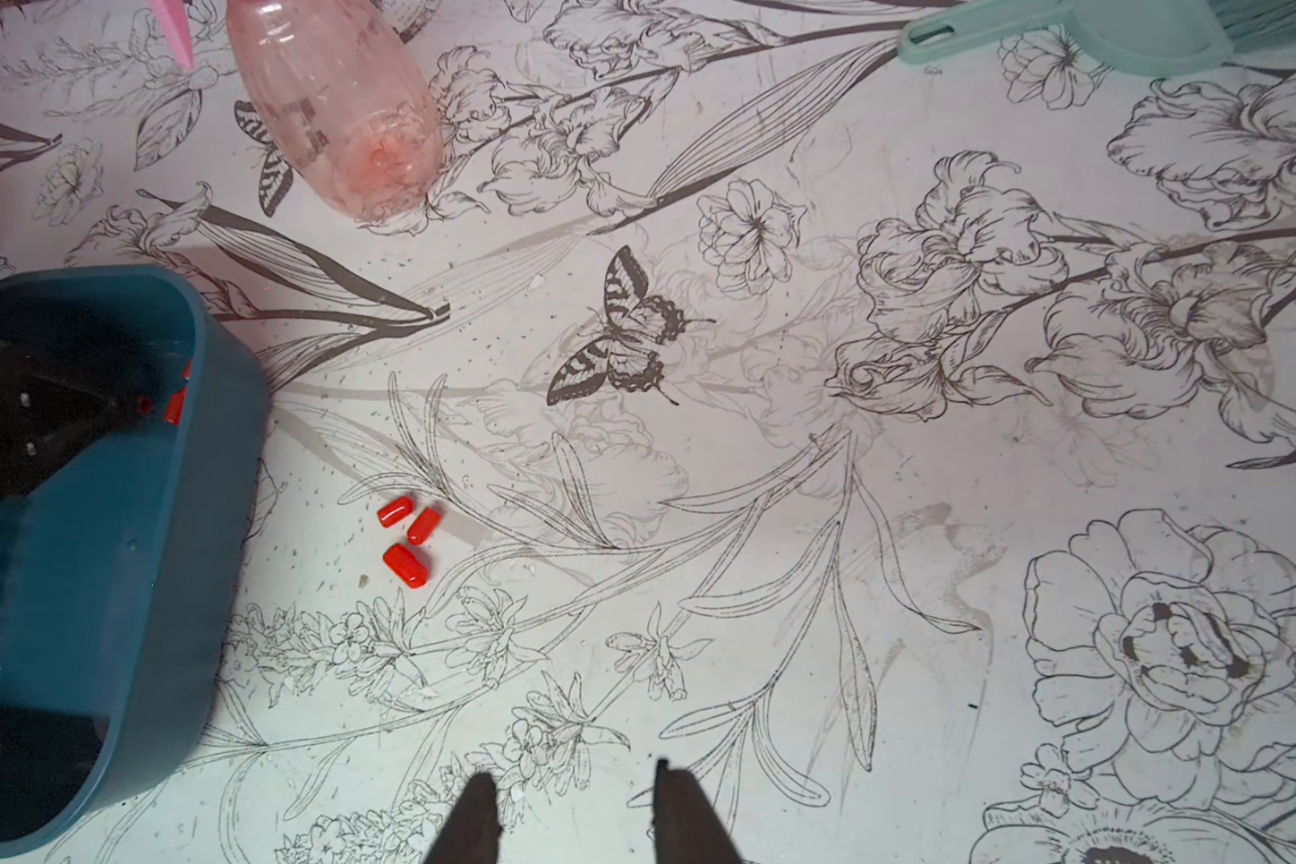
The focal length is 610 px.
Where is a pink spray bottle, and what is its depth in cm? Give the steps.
Position in the image: (328, 69)
Edge pixels: (253, 103), (388, 26)
Apparent span = sqrt((388 - 253)^2 + (103 - 26)^2) = 155 px
Physical span ≈ 7.4 cm
Distance from the camera = focal length * physical span / apparent span = 610 * 7.4 / 155 = 29.1 cm
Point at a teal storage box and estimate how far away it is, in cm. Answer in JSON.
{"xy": [12, 696], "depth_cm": 32.3}
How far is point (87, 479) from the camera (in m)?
0.350
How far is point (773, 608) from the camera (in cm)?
26.7
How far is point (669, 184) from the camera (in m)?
0.332
